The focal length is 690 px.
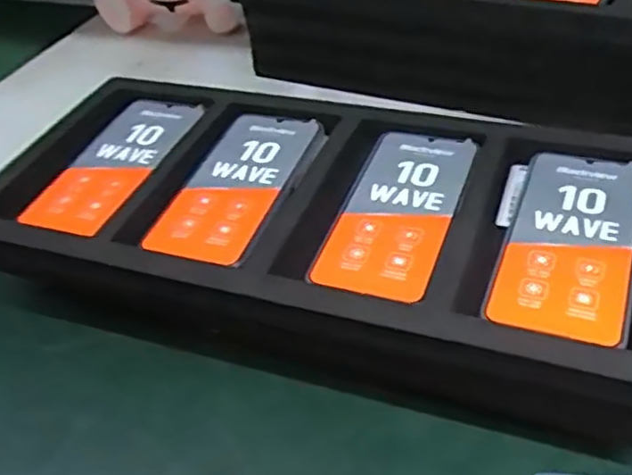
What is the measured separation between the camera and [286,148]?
1.784ft

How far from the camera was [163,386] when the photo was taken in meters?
0.477

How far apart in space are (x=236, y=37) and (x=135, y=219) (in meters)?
0.408

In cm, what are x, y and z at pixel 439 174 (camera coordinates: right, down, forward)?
(9.0, -4.6, 50.2)

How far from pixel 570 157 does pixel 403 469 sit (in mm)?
250

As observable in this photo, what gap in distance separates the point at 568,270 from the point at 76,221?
1.094ft

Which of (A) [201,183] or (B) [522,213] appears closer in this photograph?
(B) [522,213]

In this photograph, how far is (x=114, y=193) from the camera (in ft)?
1.707

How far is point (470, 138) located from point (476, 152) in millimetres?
18

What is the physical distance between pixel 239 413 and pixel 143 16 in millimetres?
568

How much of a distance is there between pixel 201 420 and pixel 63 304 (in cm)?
16.1

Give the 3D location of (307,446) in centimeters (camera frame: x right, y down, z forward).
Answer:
(-0.5, 13.1, 43.1)

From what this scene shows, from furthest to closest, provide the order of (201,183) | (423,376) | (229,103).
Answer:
1. (229,103)
2. (201,183)
3. (423,376)

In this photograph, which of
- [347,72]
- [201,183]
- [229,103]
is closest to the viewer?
[201,183]

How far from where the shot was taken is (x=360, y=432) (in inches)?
17.08

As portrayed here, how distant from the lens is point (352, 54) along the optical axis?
67.4cm

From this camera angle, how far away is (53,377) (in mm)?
493

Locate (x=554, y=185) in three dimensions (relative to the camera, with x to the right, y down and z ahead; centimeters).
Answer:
(16.6, -3.6, 47.5)

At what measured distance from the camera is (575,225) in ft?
1.457

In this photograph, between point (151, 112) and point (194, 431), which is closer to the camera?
point (194, 431)

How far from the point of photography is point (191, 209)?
498 millimetres

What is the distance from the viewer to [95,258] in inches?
17.89
